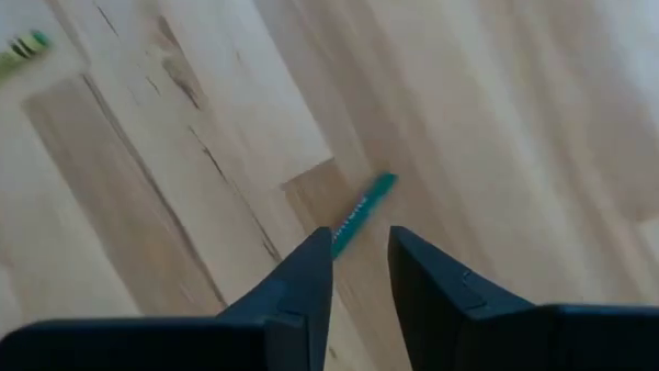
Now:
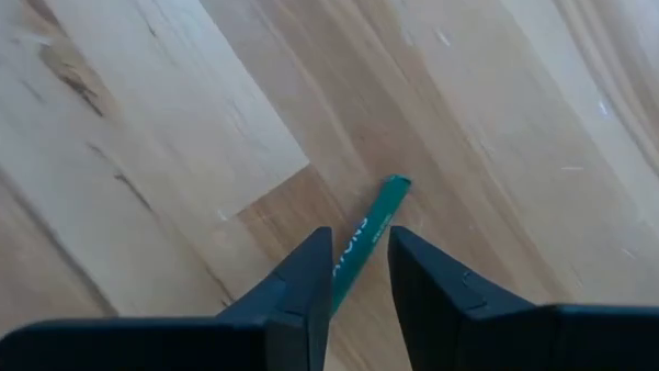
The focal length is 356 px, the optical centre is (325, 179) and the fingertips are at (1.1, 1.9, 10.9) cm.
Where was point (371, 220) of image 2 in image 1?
[368, 199]
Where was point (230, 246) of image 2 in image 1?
[276, 209]
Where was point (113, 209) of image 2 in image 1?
[199, 174]
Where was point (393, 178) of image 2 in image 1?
[385, 173]
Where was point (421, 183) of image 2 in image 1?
[403, 176]
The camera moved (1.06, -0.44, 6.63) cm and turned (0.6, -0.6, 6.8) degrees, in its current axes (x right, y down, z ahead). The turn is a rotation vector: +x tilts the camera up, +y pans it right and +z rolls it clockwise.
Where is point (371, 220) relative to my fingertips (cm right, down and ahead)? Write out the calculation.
In image 1: (368, 199)
Lens distortion: small
With the camera's turn undone = (368, 199) rotated by (-0.6, 0.6, -6.8) degrees = (374, 197)
Parallax in y = 197 - 220 = -23 px
Pixels from centre = 197 - 179 = 18 px
Depth = (focal length · move down - pixels from centre · move ahead) / parallax = (356 · (-0.44) - 18 · 6.63) / (-23) = (-156.64 - 119.34) / (-23) = -275.98 / (-23) = 12.0 cm
Right of the camera = (x - centre x) · depth / focal length = (371 - 325) · 12.0 / 356 = 1.6 cm
Down from the camera = (y - centre y) · depth / focal length = (220 - 179) · 12.0 / 356 = 1.4 cm
From the fingertips = (right, down, depth) - fingertips = (1.6, 1.4, 12.0) - (1.1, 1.9, 10.9) = (0.5, -0.5, 1.1) cm
Is that point where the fingertips would close? maybe
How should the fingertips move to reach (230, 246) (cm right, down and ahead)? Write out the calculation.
In image 1: (276, 209)
Lens distortion: small
With the camera's turn undone = (276, 209) rotated by (-0.6, 0.6, -6.8) degrees = (284, 218)
Parallax in x = 284 - 230 = 54 px
Pixels from centre = 284 - 325 = -41 px
Depth = (focal length · move right - pixels from centre · move ahead) / parallax = (356 · 1.06 - (-41) · 6.63) / 54 = (377.36 - (-271.83)) / 54 = 649.19 / 54 = 12.0 cm
Right of the camera = (x - centre x) · depth / focal length = (230 - 325) · 12.0 / 356 = -3.2 cm
Down from the camera = (y - centre y) · depth / focal length = (246 - 179) · 12.0 / 356 = 2.3 cm
From the fingertips = (right, down, depth) - fingertips = (-3.2, 2.3, 12.0) - (1.1, 1.9, 10.9) = (-4.3, 0.4, 1.1) cm
Is that point where the fingertips would close? maybe
